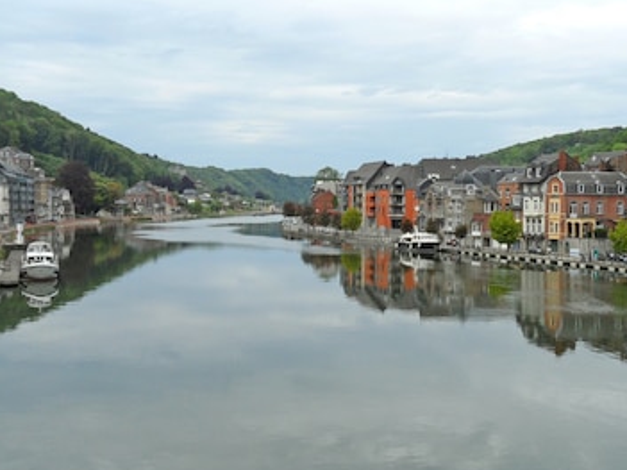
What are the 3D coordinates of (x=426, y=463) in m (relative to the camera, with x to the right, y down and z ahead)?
(2.15, 4.38, 17.62)

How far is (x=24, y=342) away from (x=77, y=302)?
39.4 feet

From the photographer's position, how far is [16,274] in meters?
52.7

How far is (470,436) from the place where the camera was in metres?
19.5

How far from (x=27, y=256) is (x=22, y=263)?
1.52 m

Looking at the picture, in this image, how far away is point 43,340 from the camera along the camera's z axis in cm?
3209

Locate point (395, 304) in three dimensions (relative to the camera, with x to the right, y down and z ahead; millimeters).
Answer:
(3881, 3289, 43691)

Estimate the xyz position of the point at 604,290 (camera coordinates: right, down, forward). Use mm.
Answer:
(15037, 2860, 47402)

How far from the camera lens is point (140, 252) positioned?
3158 inches

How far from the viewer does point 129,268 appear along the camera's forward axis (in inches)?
2495

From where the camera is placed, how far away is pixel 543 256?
67449 mm

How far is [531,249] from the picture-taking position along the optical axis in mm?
76172

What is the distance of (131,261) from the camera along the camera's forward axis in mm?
69811

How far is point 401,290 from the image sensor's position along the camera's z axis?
5023 cm

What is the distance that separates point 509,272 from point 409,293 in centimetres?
1400

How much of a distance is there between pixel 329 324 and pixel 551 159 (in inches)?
1852
